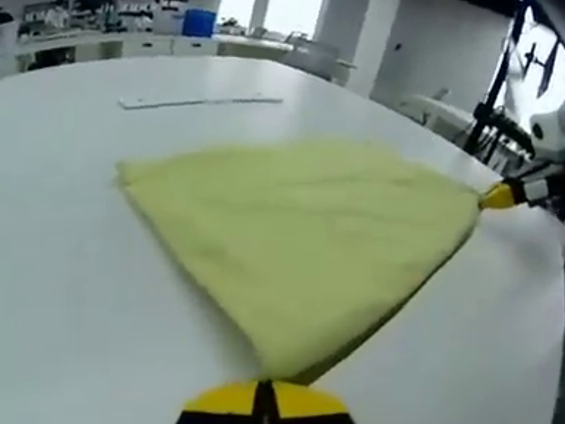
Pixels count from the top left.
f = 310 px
The segment joining the yellow garment at (294, 239) and the spot at (390, 281) has a length of seven centimetres.
The camera's distance to the yellow garment at (294, 239) comes out to twenty-one centimetres.
The spot at (119, 244) has a depth from the camera of seventeen centimetres.
Comparing how far the spot at (280, 418) and the spot at (390, 281) are from the camera, the nearer is the spot at (280, 418).
